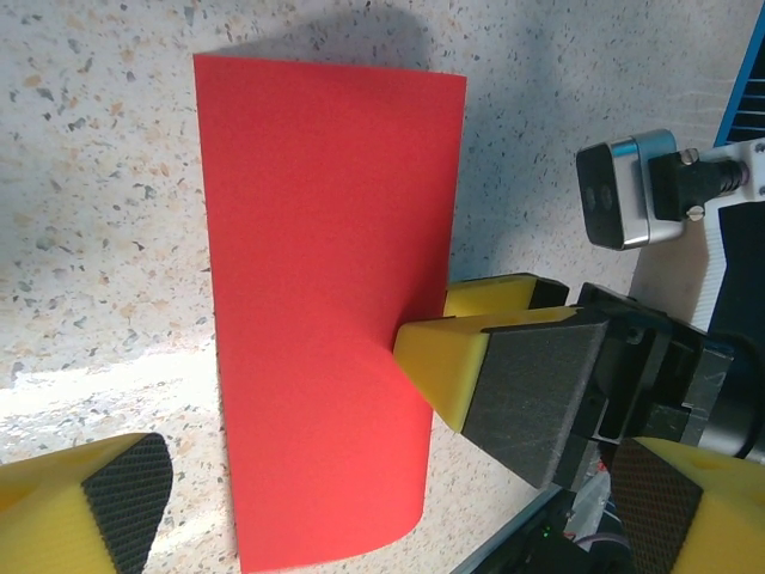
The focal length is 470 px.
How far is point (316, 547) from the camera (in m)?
0.20
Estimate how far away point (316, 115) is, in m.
0.14
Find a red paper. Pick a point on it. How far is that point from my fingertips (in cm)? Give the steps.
Where the fingertips would meet: at (388, 457), depth ≈ 9.3 cm
Red paper: at (330, 160), depth ≈ 15.0 cm
Forward = object depth - fingertip depth = 15.0 - 9.3 = 5.7 cm
Right of the fingertips ≈ -1.8 cm
Down from the fingertips ≈ -7.5 cm
Total distance = √(forward² + right² + down²) = √(5.7² + (-1.8)² + (-7.5)²) = 9.6 cm
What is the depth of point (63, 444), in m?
0.13
